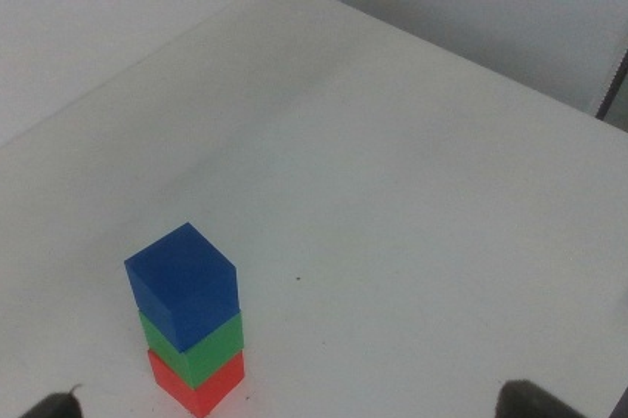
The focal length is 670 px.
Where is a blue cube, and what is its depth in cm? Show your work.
Pixel: (183, 278)
Edge pixels: (155, 243), (215, 329)
Span in pixels = sqrt((215 - 155)^2 + (329 - 243)^2) = 105 px
Actual span ≈ 6.9 cm
Distance from the camera = focal length * actual span / span in pixels = 670 * 6.9 / 105 = 44.0 cm
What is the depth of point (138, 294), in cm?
43.4
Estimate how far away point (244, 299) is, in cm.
57.6
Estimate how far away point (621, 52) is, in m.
0.743
